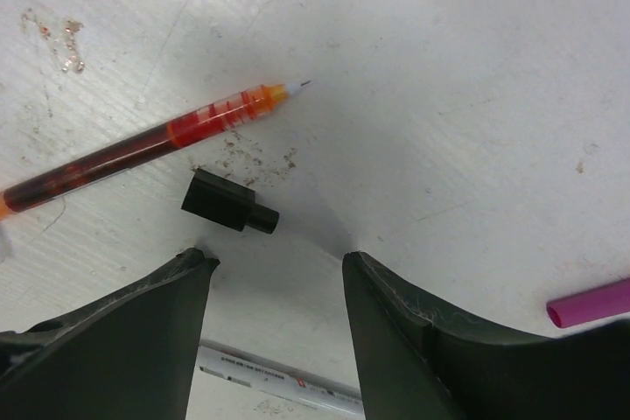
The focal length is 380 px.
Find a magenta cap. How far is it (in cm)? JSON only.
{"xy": [624, 297], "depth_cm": 15.9}
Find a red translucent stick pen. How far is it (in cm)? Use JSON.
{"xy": [253, 102], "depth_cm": 12.0}
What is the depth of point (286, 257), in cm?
15.2
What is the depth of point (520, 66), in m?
0.126
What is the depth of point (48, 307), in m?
0.158
